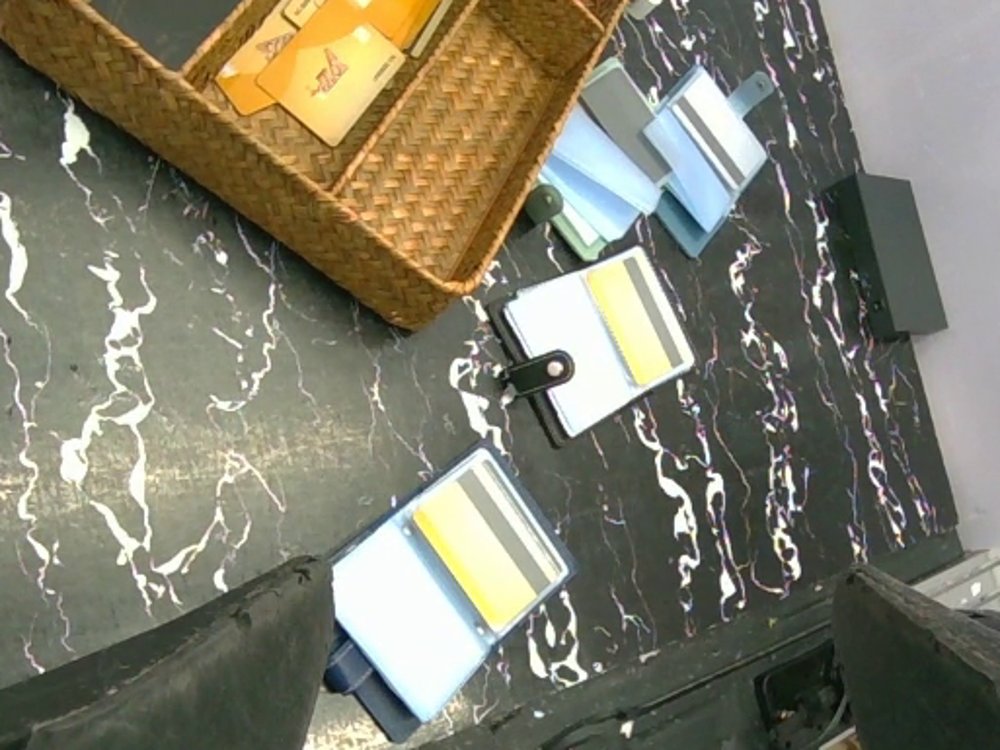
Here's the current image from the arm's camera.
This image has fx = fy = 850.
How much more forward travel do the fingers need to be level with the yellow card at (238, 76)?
~38.5 cm
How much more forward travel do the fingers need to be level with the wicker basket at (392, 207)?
~37.0 cm
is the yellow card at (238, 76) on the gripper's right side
nope
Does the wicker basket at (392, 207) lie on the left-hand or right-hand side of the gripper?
left
